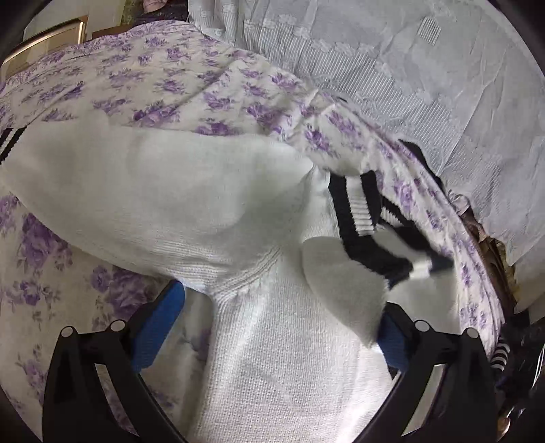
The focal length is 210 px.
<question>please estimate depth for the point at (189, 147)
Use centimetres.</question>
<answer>17.4 cm</answer>
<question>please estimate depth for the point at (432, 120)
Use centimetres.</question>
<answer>36.3 cm</answer>
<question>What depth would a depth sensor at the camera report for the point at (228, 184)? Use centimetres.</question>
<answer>16.4 cm</answer>
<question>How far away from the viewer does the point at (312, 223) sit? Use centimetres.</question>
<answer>17.3 cm</answer>
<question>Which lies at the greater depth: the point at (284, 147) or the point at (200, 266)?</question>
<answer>the point at (284, 147)</answer>
